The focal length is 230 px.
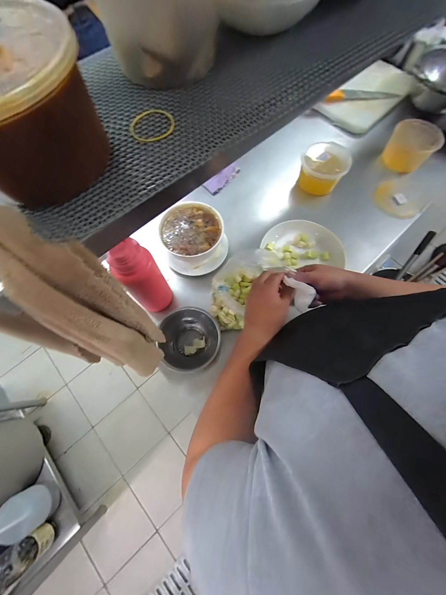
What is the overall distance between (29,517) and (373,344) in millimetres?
1488

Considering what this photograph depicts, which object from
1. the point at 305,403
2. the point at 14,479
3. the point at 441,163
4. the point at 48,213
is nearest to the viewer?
the point at 305,403

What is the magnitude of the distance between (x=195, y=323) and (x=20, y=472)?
1.206 metres

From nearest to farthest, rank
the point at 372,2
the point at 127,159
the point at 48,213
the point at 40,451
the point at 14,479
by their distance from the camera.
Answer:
1. the point at 48,213
2. the point at 127,159
3. the point at 372,2
4. the point at 14,479
5. the point at 40,451

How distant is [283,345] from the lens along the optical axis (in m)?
0.413

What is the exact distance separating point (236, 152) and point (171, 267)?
0.456 m

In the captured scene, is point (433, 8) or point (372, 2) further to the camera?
point (433, 8)

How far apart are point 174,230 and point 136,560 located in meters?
1.661

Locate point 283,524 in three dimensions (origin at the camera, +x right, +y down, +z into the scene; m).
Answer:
(0.034, 0.127, 0.128)

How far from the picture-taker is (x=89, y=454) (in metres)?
1.296

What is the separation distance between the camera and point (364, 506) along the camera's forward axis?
121 millimetres

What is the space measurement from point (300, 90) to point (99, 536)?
1.905m

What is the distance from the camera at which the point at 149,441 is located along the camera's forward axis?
139.2 cm

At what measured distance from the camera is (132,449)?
4.486 ft

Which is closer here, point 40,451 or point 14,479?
point 14,479

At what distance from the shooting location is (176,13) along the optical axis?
0.255 meters

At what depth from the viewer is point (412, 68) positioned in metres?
0.883

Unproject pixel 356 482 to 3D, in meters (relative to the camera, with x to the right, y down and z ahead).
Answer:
(0.077, 0.106, 0.131)

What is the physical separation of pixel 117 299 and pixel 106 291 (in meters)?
0.020

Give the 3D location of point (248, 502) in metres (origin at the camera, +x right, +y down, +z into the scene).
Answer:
(0.017, 0.138, 0.155)

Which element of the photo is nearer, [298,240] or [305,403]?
[305,403]

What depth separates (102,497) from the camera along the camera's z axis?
1.235 meters

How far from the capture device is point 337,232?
0.924m
